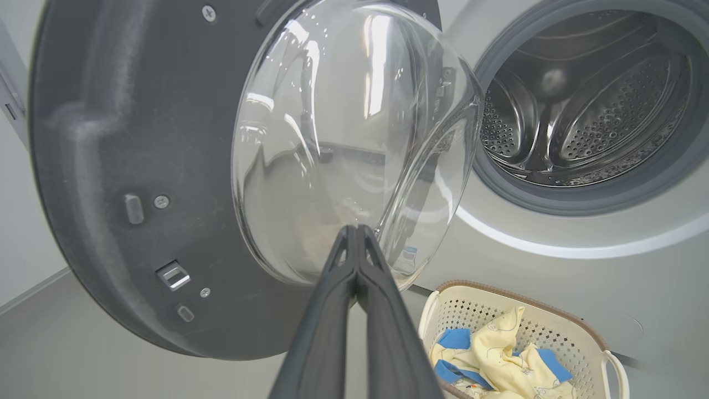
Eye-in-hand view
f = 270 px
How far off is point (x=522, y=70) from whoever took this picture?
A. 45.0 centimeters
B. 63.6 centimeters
B

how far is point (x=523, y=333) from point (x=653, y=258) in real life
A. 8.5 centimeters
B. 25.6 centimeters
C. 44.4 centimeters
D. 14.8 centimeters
B

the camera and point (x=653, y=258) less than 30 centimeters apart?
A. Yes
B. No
B

